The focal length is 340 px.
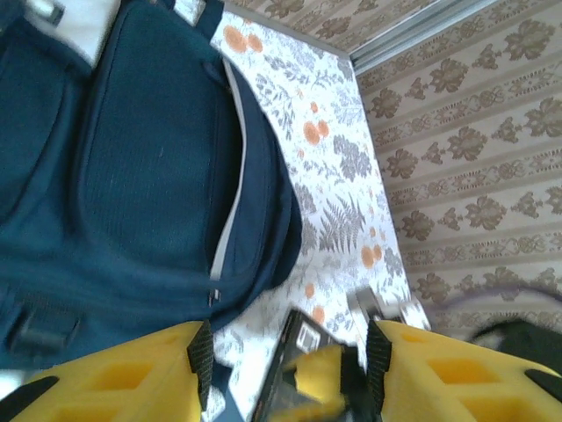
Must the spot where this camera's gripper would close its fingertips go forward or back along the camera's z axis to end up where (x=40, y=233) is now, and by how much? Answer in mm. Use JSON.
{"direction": "forward", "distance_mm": 85}

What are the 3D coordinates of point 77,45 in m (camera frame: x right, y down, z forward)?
(-0.136, -0.110, 0.223)

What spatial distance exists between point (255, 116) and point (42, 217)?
0.204m

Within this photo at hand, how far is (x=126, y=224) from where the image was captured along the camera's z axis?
0.205 meters

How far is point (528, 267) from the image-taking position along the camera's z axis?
630mm

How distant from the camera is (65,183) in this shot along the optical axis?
7.61 inches

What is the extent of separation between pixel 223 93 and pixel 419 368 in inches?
11.86

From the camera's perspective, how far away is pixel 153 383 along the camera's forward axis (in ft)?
0.199

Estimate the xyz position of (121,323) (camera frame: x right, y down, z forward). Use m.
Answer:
(-0.111, 0.076, 0.232)

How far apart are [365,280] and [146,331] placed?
0.422m

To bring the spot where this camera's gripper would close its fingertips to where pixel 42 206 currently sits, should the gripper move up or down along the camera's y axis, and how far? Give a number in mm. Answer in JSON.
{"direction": "up", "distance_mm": 37}

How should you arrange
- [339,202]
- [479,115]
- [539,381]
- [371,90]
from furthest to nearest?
1. [371,90]
2. [479,115]
3. [339,202]
4. [539,381]

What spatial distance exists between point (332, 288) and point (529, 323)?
30.6 centimetres

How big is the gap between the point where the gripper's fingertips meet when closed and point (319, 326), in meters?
0.386

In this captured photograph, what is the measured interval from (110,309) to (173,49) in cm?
20.9

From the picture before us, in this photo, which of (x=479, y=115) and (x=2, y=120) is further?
(x=479, y=115)

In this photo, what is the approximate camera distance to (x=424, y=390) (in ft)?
0.192

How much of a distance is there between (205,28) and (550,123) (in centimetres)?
58.5

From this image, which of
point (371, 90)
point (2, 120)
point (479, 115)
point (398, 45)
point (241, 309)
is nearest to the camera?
point (2, 120)

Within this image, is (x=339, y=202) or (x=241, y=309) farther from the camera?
(x=339, y=202)

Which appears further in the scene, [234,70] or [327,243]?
[327,243]

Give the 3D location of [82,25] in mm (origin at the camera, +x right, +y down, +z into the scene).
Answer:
(-140, -128, 234)

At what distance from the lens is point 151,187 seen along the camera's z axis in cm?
22.5

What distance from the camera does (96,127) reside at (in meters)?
0.209

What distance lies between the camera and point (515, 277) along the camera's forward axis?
2.115ft

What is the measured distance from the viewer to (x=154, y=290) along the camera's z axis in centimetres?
22.0

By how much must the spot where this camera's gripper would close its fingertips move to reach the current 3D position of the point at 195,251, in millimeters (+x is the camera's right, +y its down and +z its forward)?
(-64, -7, 145)
